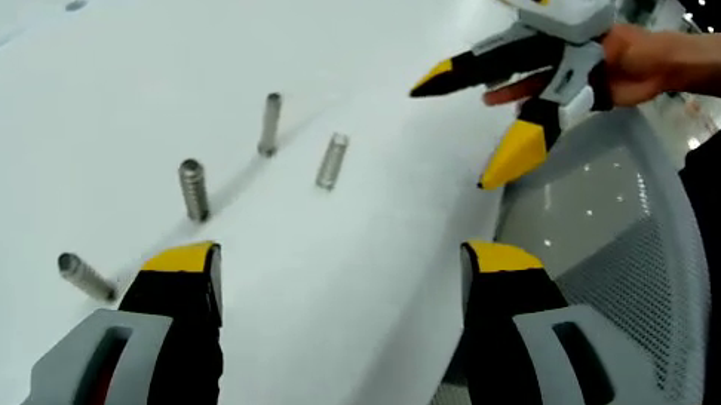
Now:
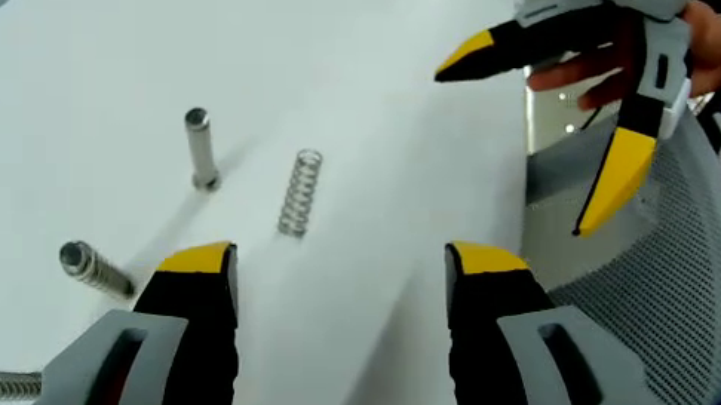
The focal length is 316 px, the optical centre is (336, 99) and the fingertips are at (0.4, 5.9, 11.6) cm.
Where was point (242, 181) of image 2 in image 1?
[291, 154]
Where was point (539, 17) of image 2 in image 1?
[489, 47]
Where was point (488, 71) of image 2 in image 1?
[450, 89]
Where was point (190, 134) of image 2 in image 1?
[268, 107]
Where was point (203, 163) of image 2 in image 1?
[269, 134]
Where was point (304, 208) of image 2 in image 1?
[334, 172]
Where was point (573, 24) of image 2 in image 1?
[515, 51]
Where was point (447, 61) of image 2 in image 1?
[419, 81]
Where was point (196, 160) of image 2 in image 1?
[264, 130]
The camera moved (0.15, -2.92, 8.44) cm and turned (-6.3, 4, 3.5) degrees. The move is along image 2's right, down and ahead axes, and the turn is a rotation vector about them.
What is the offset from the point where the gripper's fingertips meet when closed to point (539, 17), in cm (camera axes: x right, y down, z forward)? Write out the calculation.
Match in image 1: (489, 47)
Lens distortion: too large to triangulate
Estimated depth ≈ 16.8 cm
Right of the camera ≈ 13.1 cm
Down from the camera ≈ -5.3 cm
Offset = (right, down, depth) − fingertips = (13.1, -5.3, 16.8) − (0.4, 5.9, 11.6) = (12.7, -11.2, 5.2) cm
Is that point where the fingertips would close? no
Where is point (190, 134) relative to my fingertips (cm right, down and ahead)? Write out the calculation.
Match in image 1: (268, 107)
Lens distortion: small
Corrected for the turn = (268, 107) rotated by (6.3, -4, -3.5) degrees = (244, 77)
Disparity in y = 77 − 134 = -57 px
Pixels from centre = 77 − 99 = -22 px
Depth = (focal length × move down − pixels from centre × move ahead) / disparity = (316 × (-2.92) − (-22) × 8.44) / (-57) = (-922.72 − (-185.68)) / (-57) = -737.04 / (-57) = 12.9 cm
Right of the camera ≈ -6.5 cm
Down from the camera ≈ 1.5 cm
Offset = (right, down, depth) − fingertips = (-6.5, 1.5, 12.9) − (0.4, 5.9, 11.6) = (-6.9, -4.4, 1.3) cm
Is that point where the fingertips would close? no
